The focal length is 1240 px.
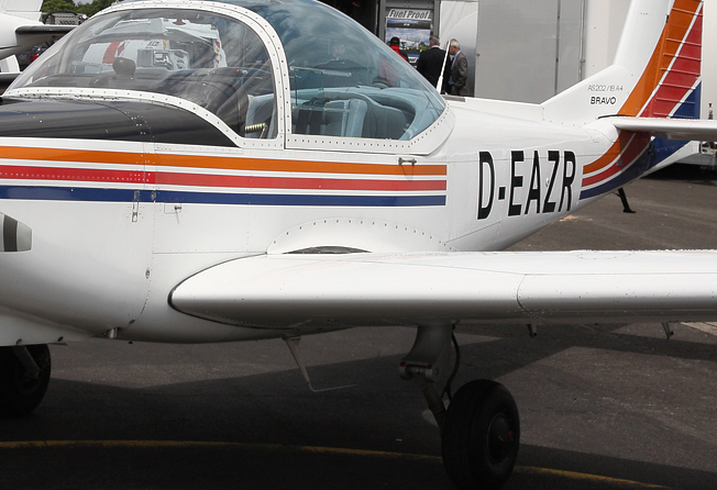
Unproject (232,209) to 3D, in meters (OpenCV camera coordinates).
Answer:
(-0.57, -0.16, 5.63)

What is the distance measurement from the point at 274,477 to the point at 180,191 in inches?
58.6

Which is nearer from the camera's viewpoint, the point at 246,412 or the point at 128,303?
the point at 128,303

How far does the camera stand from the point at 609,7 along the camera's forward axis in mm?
19062

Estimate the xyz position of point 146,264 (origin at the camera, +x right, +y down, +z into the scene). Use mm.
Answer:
(-912, 85, 5283)

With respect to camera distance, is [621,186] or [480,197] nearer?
[480,197]

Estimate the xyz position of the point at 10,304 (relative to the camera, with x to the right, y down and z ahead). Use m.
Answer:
(-1.41, 0.25, 4.90)

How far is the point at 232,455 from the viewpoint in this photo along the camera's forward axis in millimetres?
6207

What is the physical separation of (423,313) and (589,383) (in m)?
3.11

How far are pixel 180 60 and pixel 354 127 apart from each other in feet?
3.30

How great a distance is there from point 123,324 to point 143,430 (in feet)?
4.39

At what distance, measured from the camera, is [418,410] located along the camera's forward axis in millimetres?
7368

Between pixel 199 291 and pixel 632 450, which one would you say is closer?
pixel 199 291

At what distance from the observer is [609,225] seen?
14.5 meters

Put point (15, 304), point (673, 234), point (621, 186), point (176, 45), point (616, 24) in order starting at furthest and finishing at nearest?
point (616, 24) > point (673, 234) > point (621, 186) > point (176, 45) > point (15, 304)

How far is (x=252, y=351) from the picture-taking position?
28.2 ft

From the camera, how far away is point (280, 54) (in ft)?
19.3

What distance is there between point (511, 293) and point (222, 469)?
1756 millimetres

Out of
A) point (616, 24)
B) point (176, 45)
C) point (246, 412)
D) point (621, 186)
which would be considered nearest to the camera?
point (176, 45)

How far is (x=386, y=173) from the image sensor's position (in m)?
6.42

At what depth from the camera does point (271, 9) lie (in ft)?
19.9

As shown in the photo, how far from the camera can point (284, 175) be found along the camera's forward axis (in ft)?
19.2

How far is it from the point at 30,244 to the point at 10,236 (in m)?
0.19
